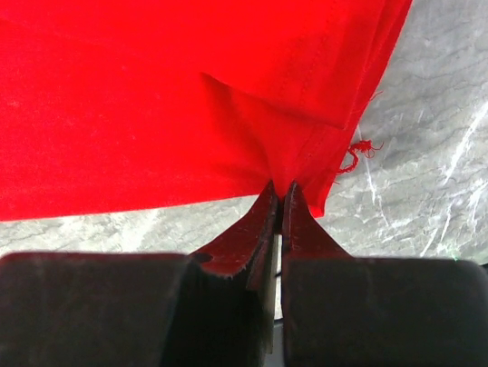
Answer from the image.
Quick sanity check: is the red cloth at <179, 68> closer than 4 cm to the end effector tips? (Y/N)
N
